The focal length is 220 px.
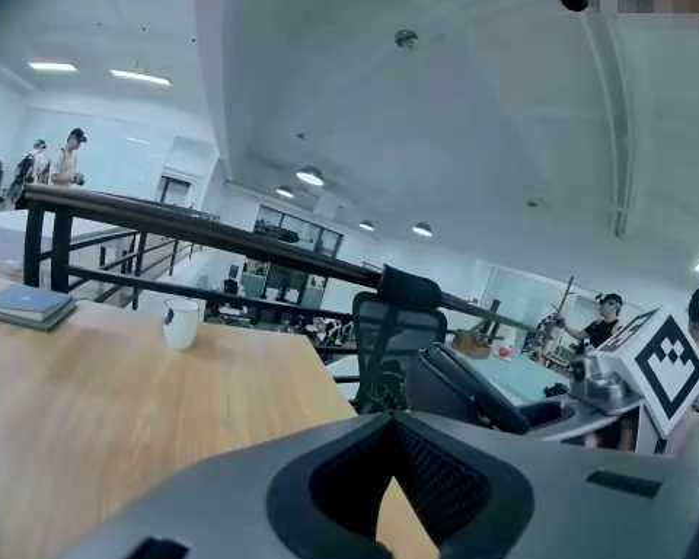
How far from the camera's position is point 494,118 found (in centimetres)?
232.0

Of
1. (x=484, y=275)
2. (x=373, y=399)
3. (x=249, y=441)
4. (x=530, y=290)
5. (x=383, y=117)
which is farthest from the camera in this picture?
(x=484, y=275)

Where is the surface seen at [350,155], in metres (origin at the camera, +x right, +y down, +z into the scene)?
(-0.040, -2.721, 4.574)

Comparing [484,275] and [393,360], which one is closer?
[393,360]

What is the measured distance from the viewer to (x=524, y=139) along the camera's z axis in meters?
2.30

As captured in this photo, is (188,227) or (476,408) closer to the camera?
(476,408)

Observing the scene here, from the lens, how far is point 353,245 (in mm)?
7875

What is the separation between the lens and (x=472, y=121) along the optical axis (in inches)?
101.14

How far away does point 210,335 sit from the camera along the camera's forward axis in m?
0.52

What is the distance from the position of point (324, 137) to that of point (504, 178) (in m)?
3.55

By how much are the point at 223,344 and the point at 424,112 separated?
12.575ft

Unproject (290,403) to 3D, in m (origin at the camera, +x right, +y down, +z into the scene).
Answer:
(-0.118, 0.231, 0.374)

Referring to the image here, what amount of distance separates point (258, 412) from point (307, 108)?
14.971 feet

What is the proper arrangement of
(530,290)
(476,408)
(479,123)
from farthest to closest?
(530,290) > (479,123) > (476,408)

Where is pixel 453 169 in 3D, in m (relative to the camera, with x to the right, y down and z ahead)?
(1.896, -2.146, 3.711)

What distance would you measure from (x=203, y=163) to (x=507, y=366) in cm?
598.3

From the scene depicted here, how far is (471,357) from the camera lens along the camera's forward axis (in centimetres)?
100.2

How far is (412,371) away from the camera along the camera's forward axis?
0.525 feet

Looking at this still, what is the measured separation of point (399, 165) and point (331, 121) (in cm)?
160.1

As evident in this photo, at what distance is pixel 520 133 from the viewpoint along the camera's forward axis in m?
2.26

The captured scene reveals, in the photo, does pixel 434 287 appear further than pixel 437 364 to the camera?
Yes

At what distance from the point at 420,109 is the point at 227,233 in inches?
138.76

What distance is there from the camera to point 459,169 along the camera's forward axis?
3.63m
